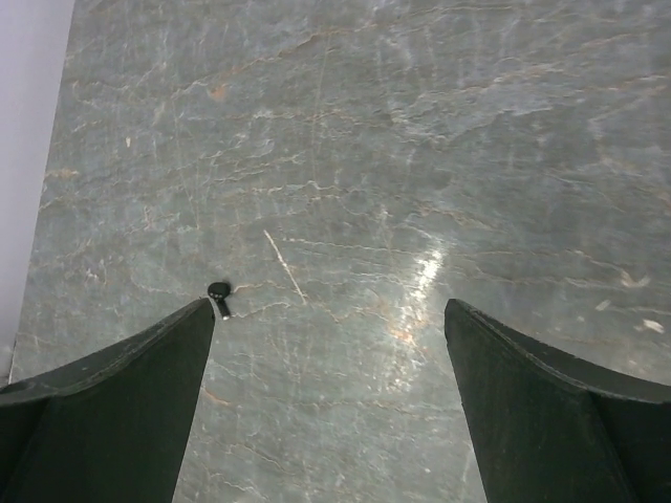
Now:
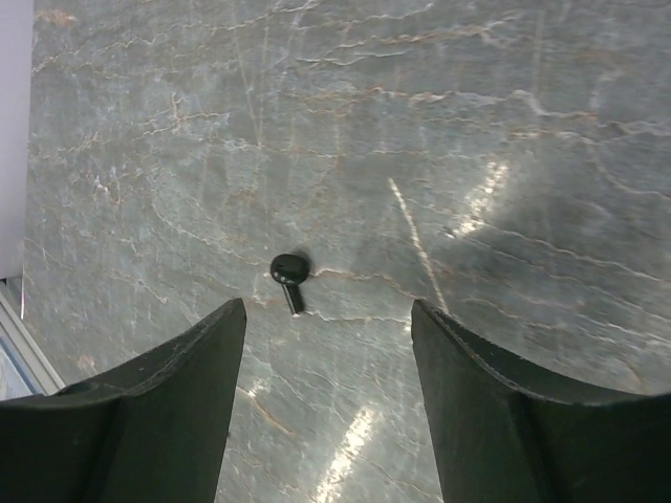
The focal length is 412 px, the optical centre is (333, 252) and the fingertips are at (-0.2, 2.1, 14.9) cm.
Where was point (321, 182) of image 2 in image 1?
[232, 239]
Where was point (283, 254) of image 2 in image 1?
[214, 283]
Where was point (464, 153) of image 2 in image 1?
[294, 211]
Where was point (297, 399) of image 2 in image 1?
[231, 376]
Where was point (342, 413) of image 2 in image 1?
[258, 374]
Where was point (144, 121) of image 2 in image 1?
[125, 226]
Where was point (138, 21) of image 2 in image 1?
[122, 170]
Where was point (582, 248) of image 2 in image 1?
[345, 242]
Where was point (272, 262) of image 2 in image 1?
[208, 289]
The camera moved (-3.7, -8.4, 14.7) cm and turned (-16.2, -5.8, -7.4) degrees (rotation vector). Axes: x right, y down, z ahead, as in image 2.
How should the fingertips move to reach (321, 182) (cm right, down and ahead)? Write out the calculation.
In image 1: (232, 239)
Lens distortion: small
With the camera's turn undone = (232, 239) rotated by (16.2, 5.8, 7.4) degrees = (281, 109)
Parallax in y = 109 - 182 = -73 px
Pixels from centre = 109 - 252 = -143 px
Depth = (focal length * move down - pixels from centre * move ahead) / parallax = (412 * (-8.4) - (-143) * 14.7) / (-73) = (-3460.8 - (-2102.1)) / (-73) = -1358.7 / (-73) = 18.6 cm
Right of the camera = (x - centre x) * depth / focal length = (321 - 333) * 18.6 / 412 = -0.5 cm
Down from the camera = (y - centre y) * depth / focal length = (182 - 252) * 18.6 / 412 = -3.2 cm
Offset = (right, down, depth) - fingertips = (-0.5, -3.2, 18.6) - (-0.2, 2.1, 14.9) = (-0.3, -5.3, 3.7) cm
If I closed now, would that point be between the fingertips? no
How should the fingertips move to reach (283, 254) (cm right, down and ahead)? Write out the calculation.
In image 1: (214, 283)
Lens distortion: small
With the camera's turn undone = (214, 283) rotated by (16.2, 5.8, 7.4) degrees = (261, 153)
Parallax in y = 153 - 254 = -101 px
Pixels from centre = 153 - 252 = -99 px
Depth = (focal length * move down - pixels from centre * move ahead) / parallax = (412 * (-8.4) - (-99) * 14.7) / (-101) = (-3460.8 - (-1455.3)) / (-101) = -2005.5 / (-101) = 19.9 cm
Right of the camera = (x - centre x) * depth / focal length = (283 - 333) * 19.9 / 412 = -2.4 cm
Down from the camera = (y - centre y) * depth / focal length = (254 - 252) * 19.9 / 412 = 0.1 cm
Offset = (right, down, depth) - fingertips = (-2.4, 0.1, 19.9) - (-0.2, 2.1, 14.9) = (-2.2, -2.0, 5.0) cm
If I closed now, would that point be between the fingertips? no
